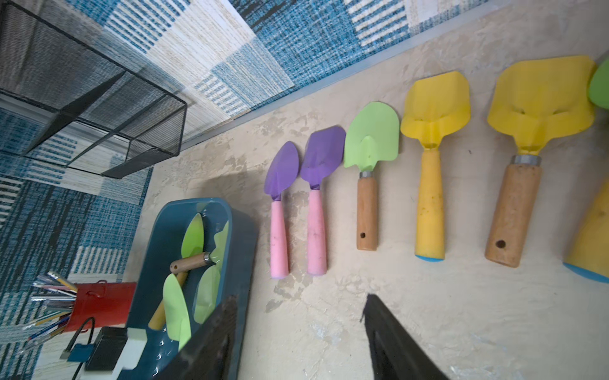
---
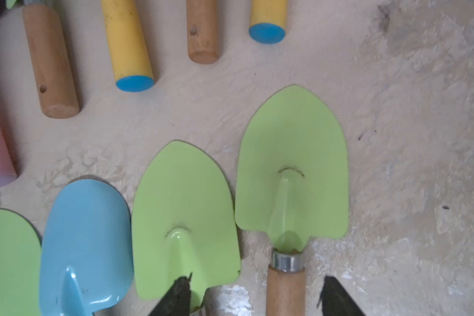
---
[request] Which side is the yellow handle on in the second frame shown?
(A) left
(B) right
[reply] A
